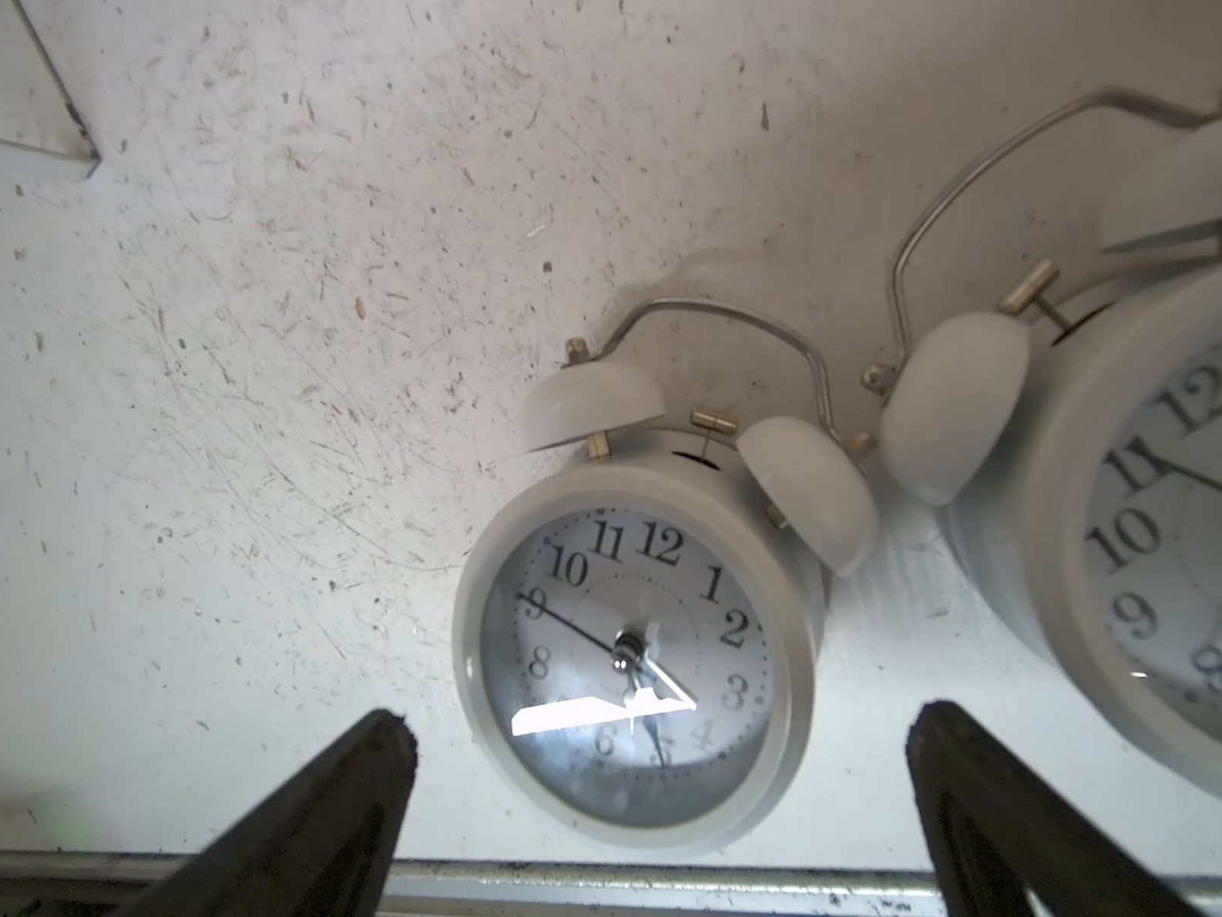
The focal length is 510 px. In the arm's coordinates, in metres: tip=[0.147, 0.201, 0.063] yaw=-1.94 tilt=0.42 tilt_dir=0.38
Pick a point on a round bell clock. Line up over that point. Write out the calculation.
Round bell clock: at (636, 638)
Spot straight below the gripper: (684, 671)
Offset right in the image ≈ -0.012 m
Offset up in the image ≈ 0.006 m
Image right, in the arm's axes = (cos(yaw), sin(yaw)) = (cos(-1.94), sin(-1.94)) = (-0.361, -0.933)
Image up, in the arm's axes = (-sin(yaw), cos(yaw)) = (0.933, -0.361)
Move = offset right × image right + offset up × image up = -0.012 × (-0.361, -0.933) + 0.006 × (0.933, -0.361) = (0.010, 0.009) m
New position = tip + move = (0.147, 0.201) + (0.010, 0.009) = (0.157, 0.210) m
Length of the move = √(0.010² + 0.009²) = 0.013 m
Lined up before the move (within 0.02 m)? 0.013 < 0.02, so yes
